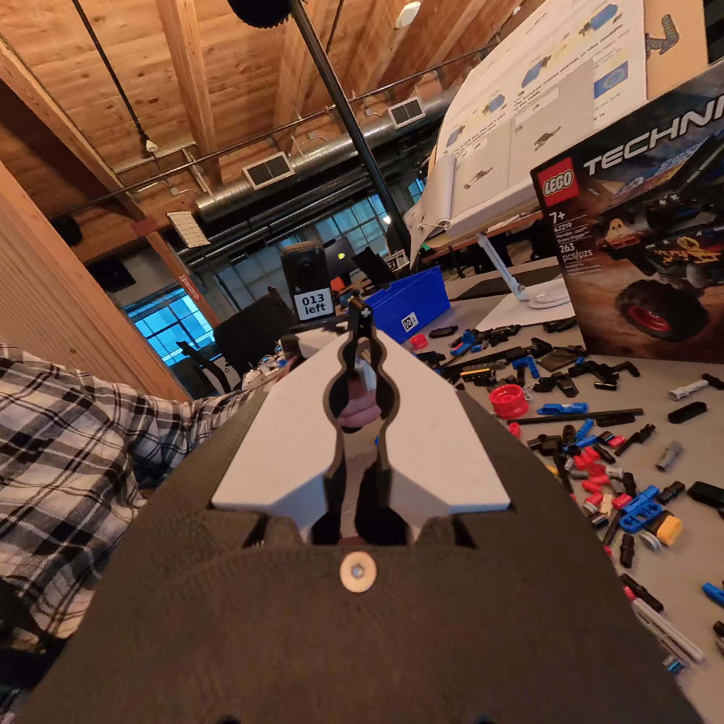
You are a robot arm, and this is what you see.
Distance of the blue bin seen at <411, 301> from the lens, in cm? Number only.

67.4

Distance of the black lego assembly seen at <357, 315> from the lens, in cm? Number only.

14.0

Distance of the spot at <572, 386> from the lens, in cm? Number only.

28.2

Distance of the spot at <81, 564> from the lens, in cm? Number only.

21.4

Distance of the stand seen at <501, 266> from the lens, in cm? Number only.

50.8

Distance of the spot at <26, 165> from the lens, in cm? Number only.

312.2

